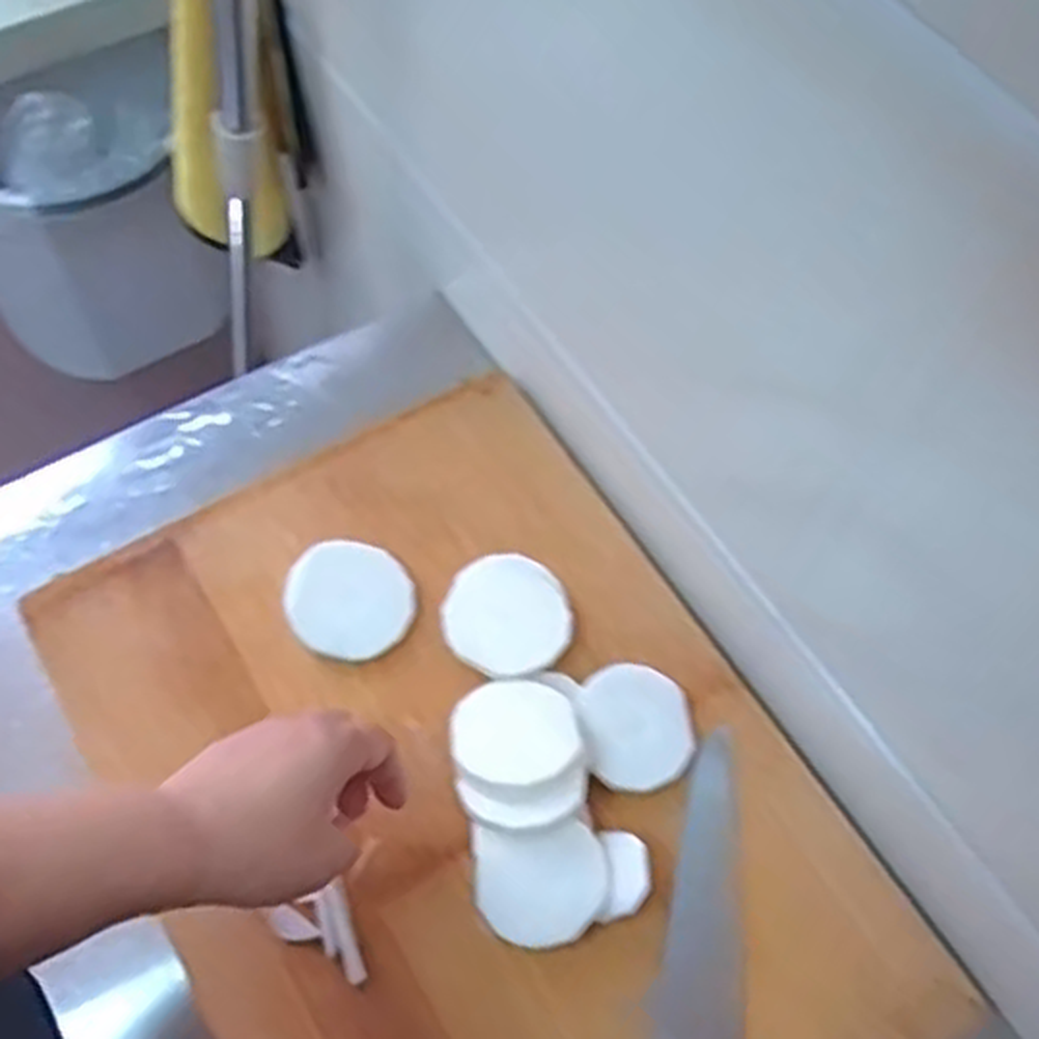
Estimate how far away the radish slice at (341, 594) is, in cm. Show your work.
Endpoints: (282, 601), (417, 601)
Actual span ≈ 7.4 cm
Span in pixels = 417 - 282 = 135 px
Focal length ≈ 1090 px
Depth = focal length × actual span / span in pixels = 1090 × 7.4 / 135 = 59.7 cm
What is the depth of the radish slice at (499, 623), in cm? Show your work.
Endpoints: (440, 618), (574, 618)
Actual span ≈ 7.4 cm
Span in pixels = 574 - 440 = 134 px
Depth = focal length × actual span / span in pixels = 1090 × 7.4 / 134 = 60.2 cm
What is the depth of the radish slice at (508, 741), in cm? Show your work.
Endpoints: (449, 734), (581, 735)
Actual span ≈ 6.7 cm
Span in pixels = √((581 - 449)² + (735 - 734)²) = 132 px
Depth = focal length × actual span / span in pixels = 1090 × 6.7 / 132 = 55.3 cm
